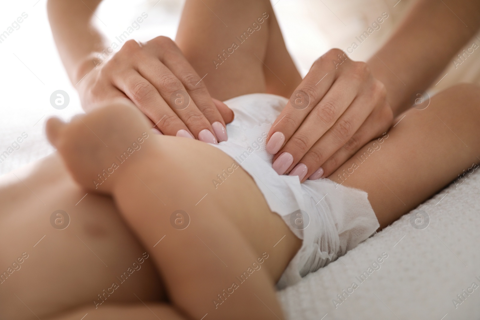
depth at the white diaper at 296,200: 0.265 m.
